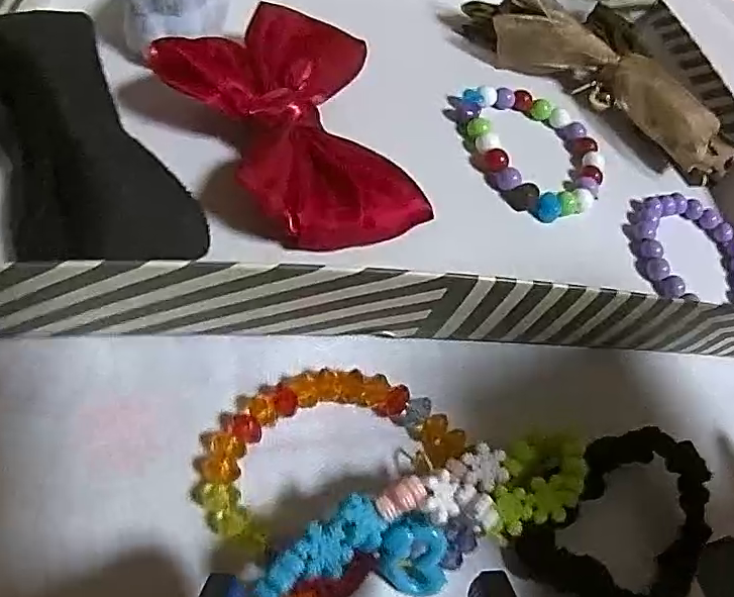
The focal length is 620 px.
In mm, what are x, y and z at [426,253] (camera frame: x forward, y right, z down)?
(203, 19, -15)

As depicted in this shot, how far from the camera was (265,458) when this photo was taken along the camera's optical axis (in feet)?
0.505

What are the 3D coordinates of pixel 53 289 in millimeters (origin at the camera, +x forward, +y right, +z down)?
(137, -75, -5)

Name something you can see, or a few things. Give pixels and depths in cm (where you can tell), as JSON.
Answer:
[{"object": "black scrunchie", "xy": [621, 528], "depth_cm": 16.7}, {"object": "rainbow bead bracelet", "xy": [299, 397]}, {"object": "red bow", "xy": [288, 123], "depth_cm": 19.2}, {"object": "striped tray", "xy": [257, 312], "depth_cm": 16.0}, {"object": "multicoloured bead bracelet", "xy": [526, 154]}]

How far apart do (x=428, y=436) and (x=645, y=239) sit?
5.09 inches

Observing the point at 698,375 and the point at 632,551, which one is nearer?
the point at 632,551

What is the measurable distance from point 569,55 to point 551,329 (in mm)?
148

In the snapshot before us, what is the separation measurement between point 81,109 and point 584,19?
0.947ft

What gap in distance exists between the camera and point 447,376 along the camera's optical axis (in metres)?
0.180

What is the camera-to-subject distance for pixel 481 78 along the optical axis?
0.266 metres

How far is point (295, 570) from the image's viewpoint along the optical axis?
120 mm

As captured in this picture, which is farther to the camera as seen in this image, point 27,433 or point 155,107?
point 155,107

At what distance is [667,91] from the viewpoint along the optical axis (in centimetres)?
25.0

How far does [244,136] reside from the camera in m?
0.212

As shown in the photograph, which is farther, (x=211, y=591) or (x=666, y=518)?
(x=666, y=518)

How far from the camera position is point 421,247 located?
0.668 ft

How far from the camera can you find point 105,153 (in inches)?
6.16

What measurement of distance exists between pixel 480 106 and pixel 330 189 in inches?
3.34
